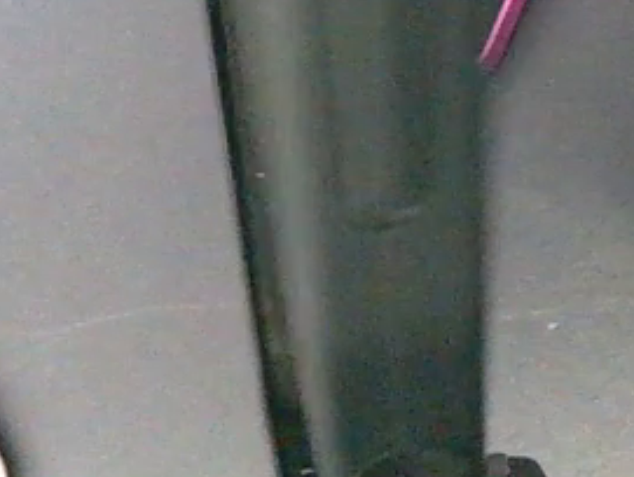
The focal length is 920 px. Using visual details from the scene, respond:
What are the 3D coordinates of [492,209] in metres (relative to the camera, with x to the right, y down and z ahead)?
(0.044, -0.007, 0.225)

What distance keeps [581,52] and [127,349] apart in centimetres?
17.5

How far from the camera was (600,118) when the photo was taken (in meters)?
0.209

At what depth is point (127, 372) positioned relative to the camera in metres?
0.306

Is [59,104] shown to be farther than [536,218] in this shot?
Yes

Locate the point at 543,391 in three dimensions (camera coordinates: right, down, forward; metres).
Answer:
(0.053, 0.035, 0.210)

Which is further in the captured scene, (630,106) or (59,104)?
(59,104)

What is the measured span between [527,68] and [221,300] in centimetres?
11.7

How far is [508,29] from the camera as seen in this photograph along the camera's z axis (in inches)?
8.81

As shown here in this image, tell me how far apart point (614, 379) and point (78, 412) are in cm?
19.1

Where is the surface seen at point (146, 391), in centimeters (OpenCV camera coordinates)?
(-5.3, 4.8, 30.0)

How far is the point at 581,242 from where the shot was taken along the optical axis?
20.9 centimetres

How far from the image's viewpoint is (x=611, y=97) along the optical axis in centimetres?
20.7

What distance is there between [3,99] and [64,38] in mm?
41

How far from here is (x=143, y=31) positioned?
32.4cm

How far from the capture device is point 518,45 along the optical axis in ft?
0.741

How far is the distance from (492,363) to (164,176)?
13.6cm

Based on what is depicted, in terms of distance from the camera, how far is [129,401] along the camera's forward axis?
0.304m

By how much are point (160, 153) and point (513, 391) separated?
151mm

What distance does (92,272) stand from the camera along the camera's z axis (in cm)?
32.5
